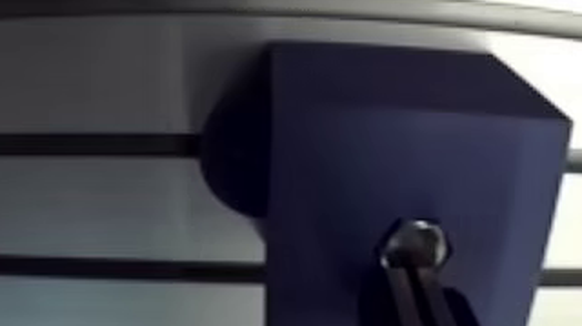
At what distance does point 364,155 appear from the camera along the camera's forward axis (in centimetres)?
16.6

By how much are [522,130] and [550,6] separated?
0.08m

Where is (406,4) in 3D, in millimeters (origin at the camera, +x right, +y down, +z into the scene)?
(38, -53, 225)

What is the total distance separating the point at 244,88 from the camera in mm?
229

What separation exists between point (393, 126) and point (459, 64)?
56mm

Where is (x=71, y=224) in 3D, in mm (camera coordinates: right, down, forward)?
(-80, 22, 247)

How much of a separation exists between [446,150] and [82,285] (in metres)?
0.16

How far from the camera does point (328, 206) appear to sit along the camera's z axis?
0.558ft

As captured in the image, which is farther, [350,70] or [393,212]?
[350,70]

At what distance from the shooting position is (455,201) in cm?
17.1

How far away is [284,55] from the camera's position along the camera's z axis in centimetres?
20.5

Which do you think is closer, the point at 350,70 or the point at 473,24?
the point at 350,70

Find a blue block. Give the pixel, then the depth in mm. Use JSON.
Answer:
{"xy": [401, 190], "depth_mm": 169}

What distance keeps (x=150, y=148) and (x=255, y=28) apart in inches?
2.24

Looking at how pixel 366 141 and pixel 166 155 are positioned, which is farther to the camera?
pixel 166 155

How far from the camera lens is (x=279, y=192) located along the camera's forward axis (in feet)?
0.55

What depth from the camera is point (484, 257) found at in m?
0.18

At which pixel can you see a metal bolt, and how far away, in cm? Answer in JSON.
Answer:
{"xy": [413, 248], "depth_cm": 17.5}

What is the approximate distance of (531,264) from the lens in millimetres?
178
